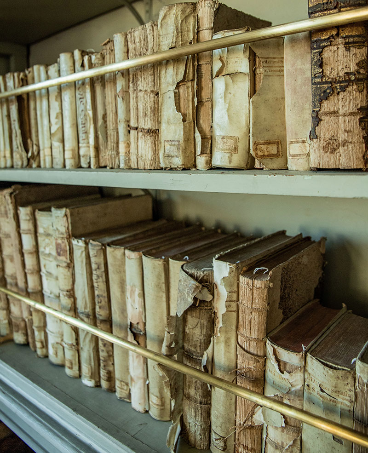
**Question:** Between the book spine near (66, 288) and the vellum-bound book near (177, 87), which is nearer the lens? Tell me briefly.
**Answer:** the vellum-bound book

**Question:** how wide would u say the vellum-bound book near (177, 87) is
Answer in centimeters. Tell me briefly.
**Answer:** The vellum-bound book near (177, 87): about 5.4 cm.

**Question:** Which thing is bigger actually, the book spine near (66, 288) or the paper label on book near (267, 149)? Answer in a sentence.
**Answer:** It'd be the book spine.

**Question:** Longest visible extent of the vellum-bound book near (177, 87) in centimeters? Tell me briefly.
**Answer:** around 24.9 cm

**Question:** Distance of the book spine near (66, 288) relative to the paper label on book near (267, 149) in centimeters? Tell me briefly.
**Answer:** 49.7 cm

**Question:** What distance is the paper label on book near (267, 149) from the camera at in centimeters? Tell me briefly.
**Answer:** Estimated at 72.3 cm.

